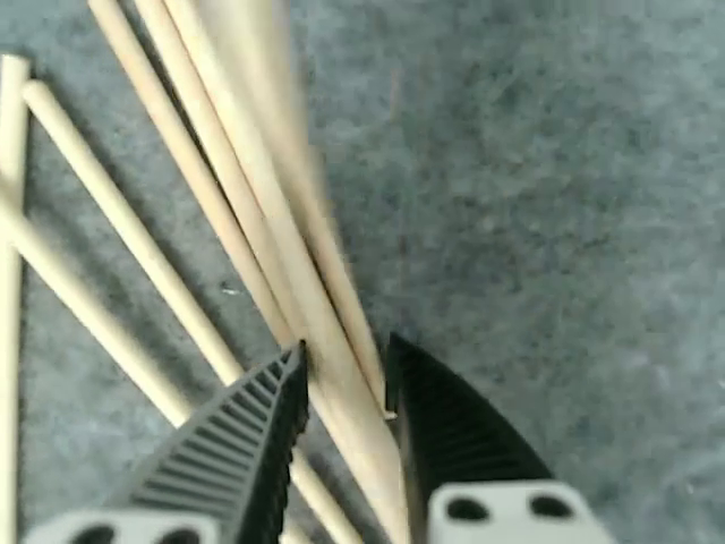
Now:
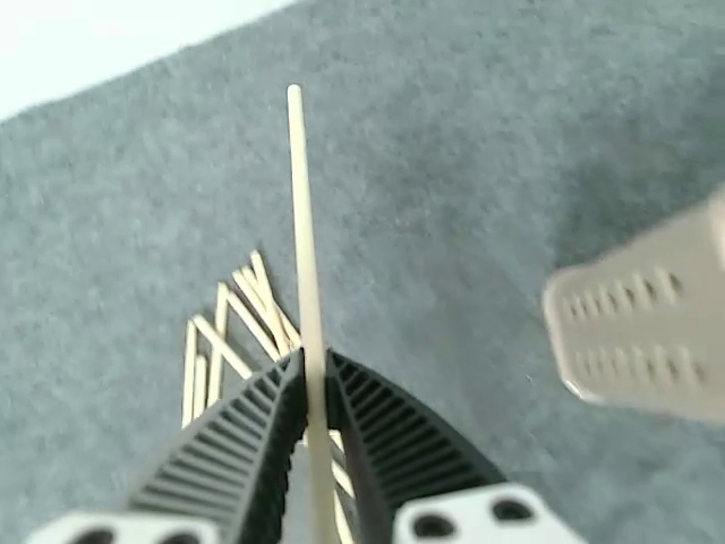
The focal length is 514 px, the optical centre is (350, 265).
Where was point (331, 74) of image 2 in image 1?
out of view
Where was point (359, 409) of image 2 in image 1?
on the gripper
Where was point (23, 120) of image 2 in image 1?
out of view
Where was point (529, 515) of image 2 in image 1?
on the gripper
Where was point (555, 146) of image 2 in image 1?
out of view
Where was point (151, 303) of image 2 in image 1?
out of view
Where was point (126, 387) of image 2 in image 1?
out of view
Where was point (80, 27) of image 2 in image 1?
out of view
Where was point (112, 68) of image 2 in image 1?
out of view
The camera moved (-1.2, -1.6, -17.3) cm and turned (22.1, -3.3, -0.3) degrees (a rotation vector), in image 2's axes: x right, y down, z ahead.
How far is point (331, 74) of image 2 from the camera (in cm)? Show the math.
In image 1: out of view, so can't triangulate
Estimated depth ≈ 30.1 cm
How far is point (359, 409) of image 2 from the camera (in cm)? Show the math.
In image 1: it moves with the camera, so can't triangulate
Estimated depth ≈ 10.4 cm
